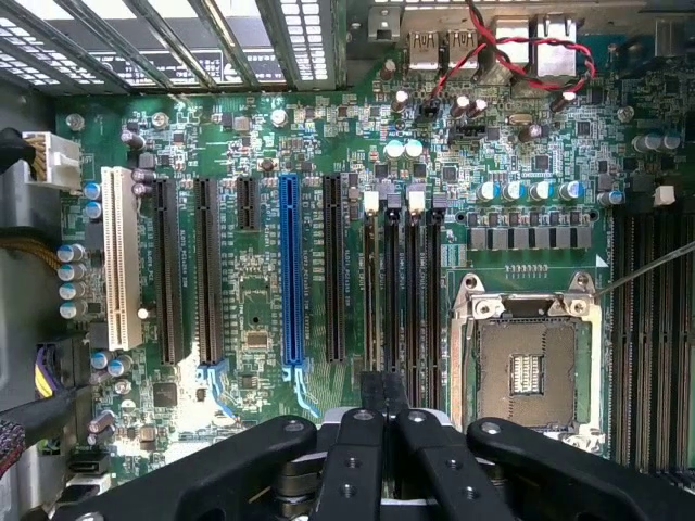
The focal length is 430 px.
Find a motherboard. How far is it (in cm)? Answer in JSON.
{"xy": [286, 244], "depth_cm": 20.5}
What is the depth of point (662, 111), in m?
0.211
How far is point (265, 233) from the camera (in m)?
0.214
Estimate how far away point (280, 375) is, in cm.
21.7
